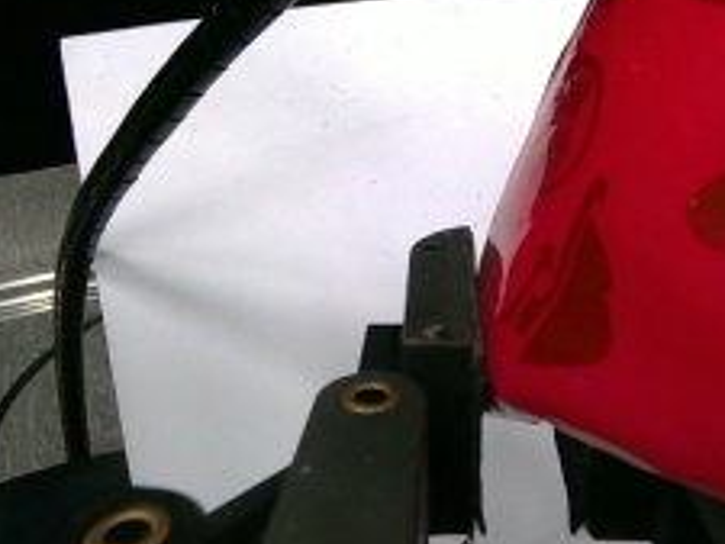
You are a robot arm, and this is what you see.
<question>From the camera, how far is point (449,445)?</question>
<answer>0.080 metres</answer>
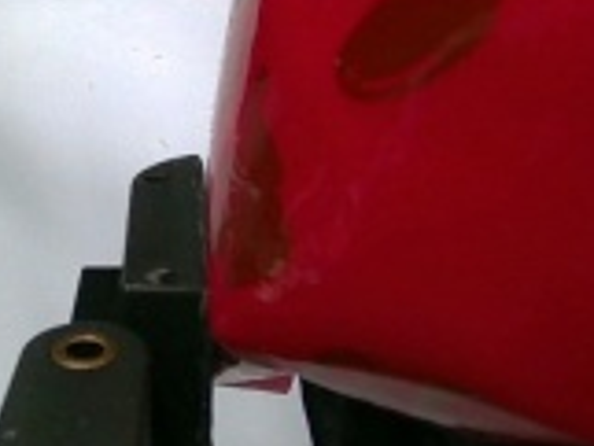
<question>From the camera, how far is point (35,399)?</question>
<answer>0.063 metres</answer>
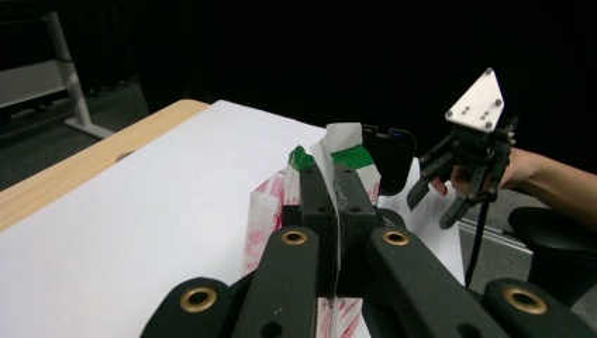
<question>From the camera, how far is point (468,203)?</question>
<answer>0.362 metres</answer>
